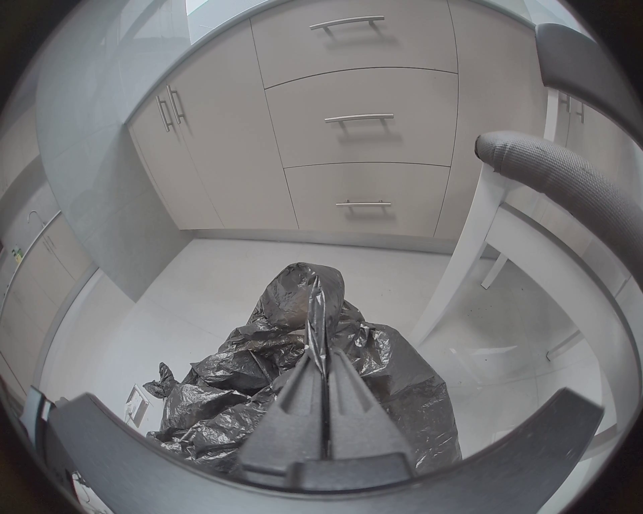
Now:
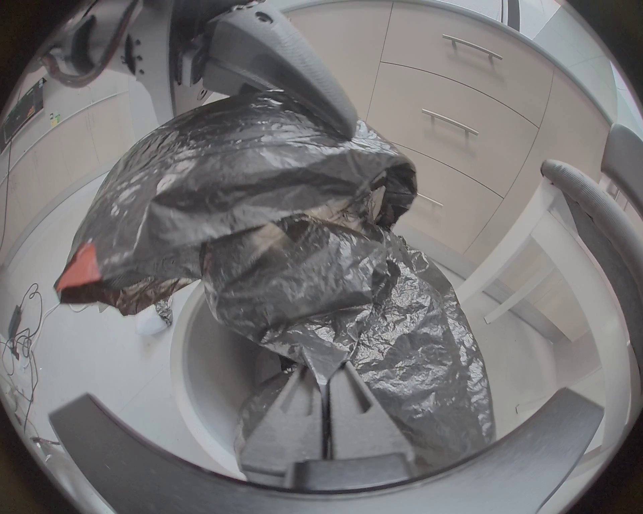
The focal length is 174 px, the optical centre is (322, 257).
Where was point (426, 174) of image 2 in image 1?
[359, 180]
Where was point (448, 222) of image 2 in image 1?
[404, 214]
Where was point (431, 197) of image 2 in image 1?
[376, 201]
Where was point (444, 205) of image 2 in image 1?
[392, 201]
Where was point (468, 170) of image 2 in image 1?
[400, 156]
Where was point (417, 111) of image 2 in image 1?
[322, 122]
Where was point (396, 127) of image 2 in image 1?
[309, 148]
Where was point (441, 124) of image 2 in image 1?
[352, 124]
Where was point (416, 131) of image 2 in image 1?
[331, 143]
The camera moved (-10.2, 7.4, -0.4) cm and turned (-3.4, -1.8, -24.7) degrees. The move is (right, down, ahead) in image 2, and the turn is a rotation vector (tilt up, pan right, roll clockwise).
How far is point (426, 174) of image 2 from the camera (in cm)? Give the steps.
Same point in image 1: (359, 180)
Lens distortion: too large to triangulate
Depth by eye ~ 42.5 cm
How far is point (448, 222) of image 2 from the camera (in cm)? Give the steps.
Same point in image 1: (404, 214)
Lens distortion: too large to triangulate
Depth by eye ~ 46.1 cm
